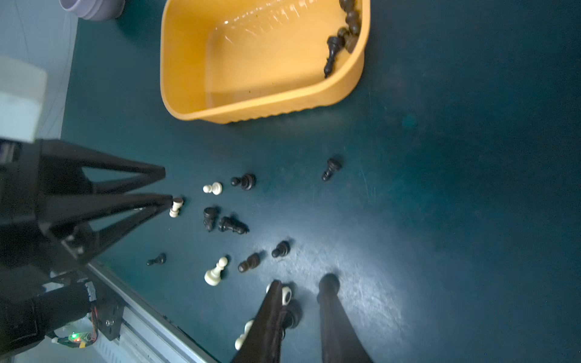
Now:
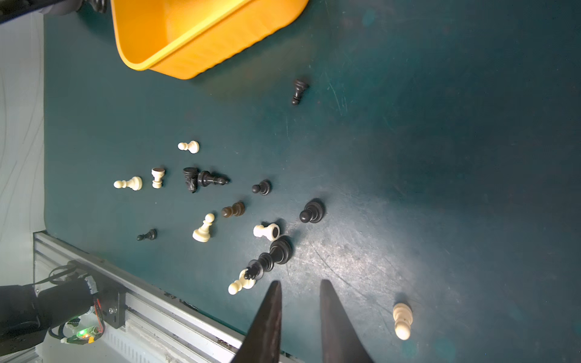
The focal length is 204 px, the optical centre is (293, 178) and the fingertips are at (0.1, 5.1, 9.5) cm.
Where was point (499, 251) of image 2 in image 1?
out of view
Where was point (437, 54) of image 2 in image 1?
[469, 176]
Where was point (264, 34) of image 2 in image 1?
[305, 107]
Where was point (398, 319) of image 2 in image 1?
out of view
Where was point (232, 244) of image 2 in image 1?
[241, 292]
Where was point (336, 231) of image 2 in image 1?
[347, 310]
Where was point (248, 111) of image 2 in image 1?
[277, 171]
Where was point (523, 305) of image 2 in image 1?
out of view
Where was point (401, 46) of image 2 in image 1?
[436, 157]
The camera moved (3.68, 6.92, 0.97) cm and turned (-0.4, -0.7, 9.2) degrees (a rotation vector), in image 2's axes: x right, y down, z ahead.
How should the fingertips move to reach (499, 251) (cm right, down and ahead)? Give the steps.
Same point in image 1: out of view, so can't triangulate
Estimated depth ≈ 15.7 cm
Right of the camera ≈ 15.9 cm
Down from the camera ≈ 5.3 cm
Offset = (right, down, depth) − fingertips = (15.9, 5.3, 15.7) − (0.1, 5.1, 9.5) = (15.8, 0.2, 6.2) cm
Between the fingers? no
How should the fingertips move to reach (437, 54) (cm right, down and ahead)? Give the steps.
Same point in image 1: (469, 176)
Lens distortion: small, but non-square pixels can throw off triangulation
Estimated depth ≈ 17.2 cm
Right of the camera ≈ 12.1 cm
Down from the camera ≈ -9.7 cm
Offset = (right, down, depth) − fingertips = (12.1, -9.7, 17.2) − (0.1, 5.1, 9.5) = (12.0, -14.8, 7.7) cm
Between the fingers? no
